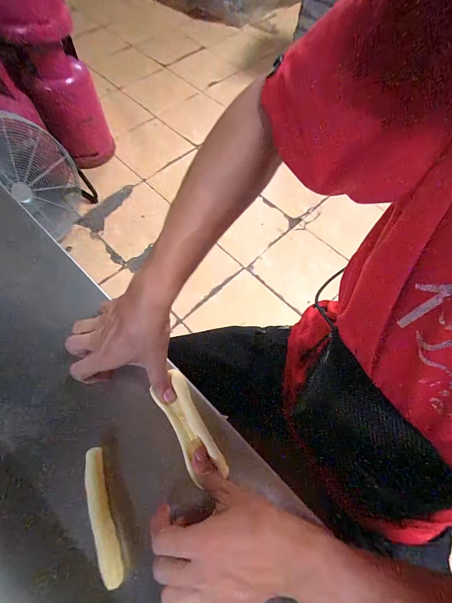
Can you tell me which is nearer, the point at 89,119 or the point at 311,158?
the point at 311,158

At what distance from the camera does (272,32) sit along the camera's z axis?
85.39 inches

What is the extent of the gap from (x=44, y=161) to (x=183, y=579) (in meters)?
1.47

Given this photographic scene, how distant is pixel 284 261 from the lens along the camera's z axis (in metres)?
1.43

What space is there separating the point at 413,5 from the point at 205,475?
1.315 feet

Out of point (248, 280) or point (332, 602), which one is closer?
point (332, 602)

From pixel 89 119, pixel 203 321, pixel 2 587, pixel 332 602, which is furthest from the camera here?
pixel 89 119

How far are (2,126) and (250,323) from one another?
3.878ft

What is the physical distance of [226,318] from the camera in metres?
1.29

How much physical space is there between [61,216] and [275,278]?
1.06 m

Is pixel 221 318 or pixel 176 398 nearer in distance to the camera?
pixel 176 398

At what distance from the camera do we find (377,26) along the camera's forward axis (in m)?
0.19

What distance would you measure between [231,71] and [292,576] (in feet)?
8.99

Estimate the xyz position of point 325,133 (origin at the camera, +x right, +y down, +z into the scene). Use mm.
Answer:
(85, -143, 244)

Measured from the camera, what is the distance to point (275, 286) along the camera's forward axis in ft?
4.49

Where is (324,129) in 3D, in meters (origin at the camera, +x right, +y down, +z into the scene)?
(0.083, -0.145, 0.241)

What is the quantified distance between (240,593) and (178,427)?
13.9cm

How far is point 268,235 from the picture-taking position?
5.057ft

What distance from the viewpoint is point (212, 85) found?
2.04m

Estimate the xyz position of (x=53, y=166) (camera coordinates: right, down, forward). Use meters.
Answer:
(-0.773, -0.602, 1.281)

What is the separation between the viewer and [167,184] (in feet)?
5.38

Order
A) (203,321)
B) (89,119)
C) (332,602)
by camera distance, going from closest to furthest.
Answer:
(332,602) → (203,321) → (89,119)

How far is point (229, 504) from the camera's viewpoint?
263 millimetres
